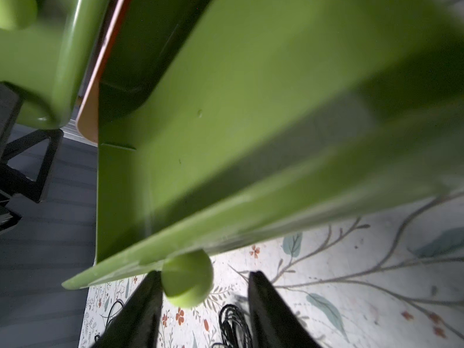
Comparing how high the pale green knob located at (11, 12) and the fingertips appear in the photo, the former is higher.
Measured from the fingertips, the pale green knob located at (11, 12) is 139 mm away.
